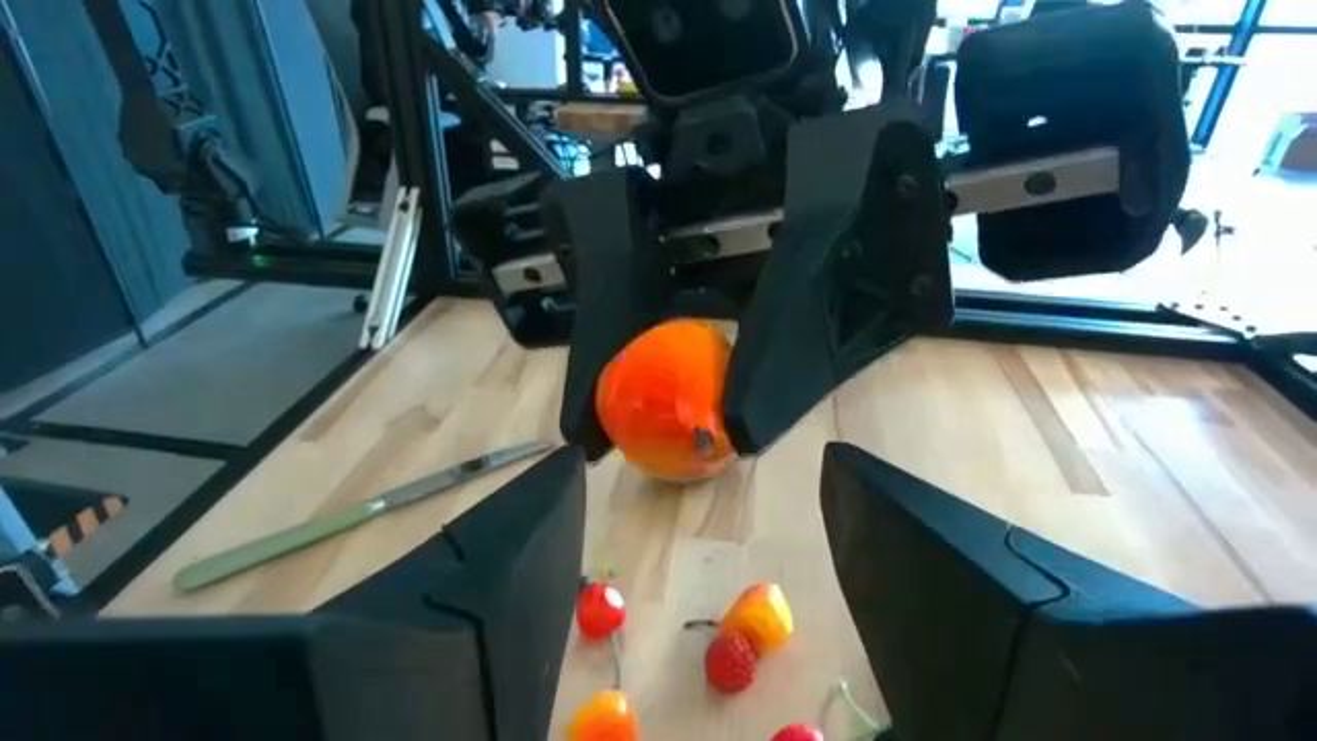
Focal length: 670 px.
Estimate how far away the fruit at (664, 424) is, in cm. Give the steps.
Physical span ≈ 2.8 cm
Edges: (661, 324), (666, 479)
Apparent span = √((666 − 661)² + (479 − 324)²) = 155 px
Depth = focal length × physical span ÷ apparent span = 670 × 2.8 ÷ 155 = 12.1 cm
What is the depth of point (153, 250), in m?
2.338
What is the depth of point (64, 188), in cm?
200.7
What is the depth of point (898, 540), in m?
0.080
